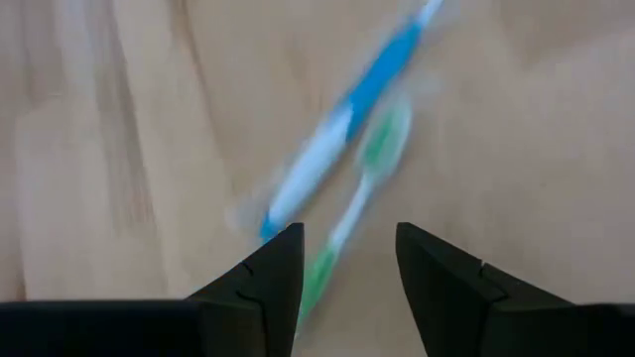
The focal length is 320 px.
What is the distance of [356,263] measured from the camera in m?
0.140

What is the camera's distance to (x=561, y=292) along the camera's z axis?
4.63 inches

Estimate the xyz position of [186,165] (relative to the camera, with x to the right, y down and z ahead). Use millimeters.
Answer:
(-71, -8, 171)

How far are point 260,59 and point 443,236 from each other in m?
0.124

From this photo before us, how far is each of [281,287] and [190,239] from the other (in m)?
0.111

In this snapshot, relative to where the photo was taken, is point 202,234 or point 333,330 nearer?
point 333,330

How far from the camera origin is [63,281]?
0.184 meters

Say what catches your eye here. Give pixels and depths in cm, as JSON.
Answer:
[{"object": "green brush", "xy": [381, 149], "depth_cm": 14.4}, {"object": "blue brush", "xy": [341, 117], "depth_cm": 15.1}]

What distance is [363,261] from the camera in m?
0.139

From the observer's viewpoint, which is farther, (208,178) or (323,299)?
(208,178)

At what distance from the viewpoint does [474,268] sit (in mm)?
71

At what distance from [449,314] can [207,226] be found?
0.125 metres

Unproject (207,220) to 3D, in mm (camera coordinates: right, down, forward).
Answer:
(-56, 21, 163)

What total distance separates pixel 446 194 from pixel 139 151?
0.165 metres

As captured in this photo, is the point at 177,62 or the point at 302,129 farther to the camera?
the point at 177,62

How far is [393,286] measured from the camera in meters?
0.134

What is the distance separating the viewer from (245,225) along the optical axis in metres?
0.156

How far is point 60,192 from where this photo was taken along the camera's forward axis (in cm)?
19.4
